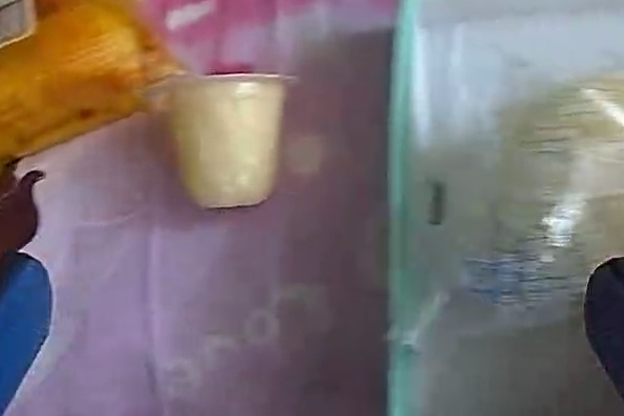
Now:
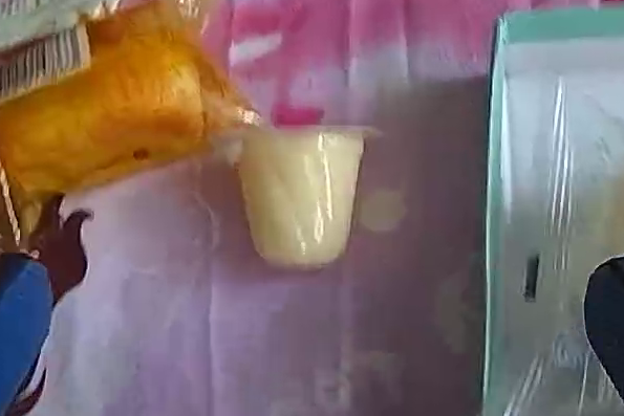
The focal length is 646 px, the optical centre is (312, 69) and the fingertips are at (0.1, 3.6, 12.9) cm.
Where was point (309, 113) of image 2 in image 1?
[240, 69]
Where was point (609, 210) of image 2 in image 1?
[504, 135]
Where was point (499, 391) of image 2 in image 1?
[408, 316]
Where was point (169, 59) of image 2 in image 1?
[108, 22]
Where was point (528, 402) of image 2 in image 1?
[435, 323]
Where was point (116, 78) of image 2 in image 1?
[60, 42]
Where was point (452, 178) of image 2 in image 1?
[371, 123]
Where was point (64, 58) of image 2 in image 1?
[13, 27]
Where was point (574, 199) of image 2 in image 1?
[477, 132]
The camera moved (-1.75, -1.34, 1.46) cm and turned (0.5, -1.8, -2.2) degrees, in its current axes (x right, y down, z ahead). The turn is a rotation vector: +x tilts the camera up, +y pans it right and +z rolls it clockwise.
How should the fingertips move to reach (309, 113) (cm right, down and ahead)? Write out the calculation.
Same point in image 1: (240, 69)
Lens distortion: small
Without the rotation = (240, 69) rotated by (-0.5, 1.8, 2.2) degrees = (260, 72)
Disparity in x = 260 - 309 = -49 px
Pixels from centre = 260 - 312 = -52 px
Depth = (focal length * move right - pixels from centre * move ahead) / disparity = (646 * (-1.75) - (-52) * 1.46) / (-49) = (-1130.5 - (-75.92)) / (-49) = -1054.58 / (-49) = 21.5 cm
Right of the camera = (x - centre x) * depth / focal length = (309 - 312) * 21.5 / 646 = -0.1 cm
Down from the camera = (y - centre y) * depth / focal length = (113 - 69) * 21.5 / 646 = 1.5 cm
Offset = (right, down, depth) - fingertips = (-0.1, 1.5, 21.5) - (0.1, 3.6, 12.9) = (-0.2, -2.1, 8.6) cm
Would closing now pinch that exact spot? no
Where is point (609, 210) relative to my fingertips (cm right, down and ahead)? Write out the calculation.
Same point in image 1: (504, 135)
Lens distortion: too large to triangulate
Estimated depth: about 13.3 cm
Right of the camera: about 6.7 cm
Down from the camera: about 3.2 cm
Offset = (right, down, depth) - fingertips = (6.7, 3.2, 13.3) - (0.1, 3.6, 12.9) = (6.6, -0.4, 0.4) cm
Would closing now pinch that exact spot? no
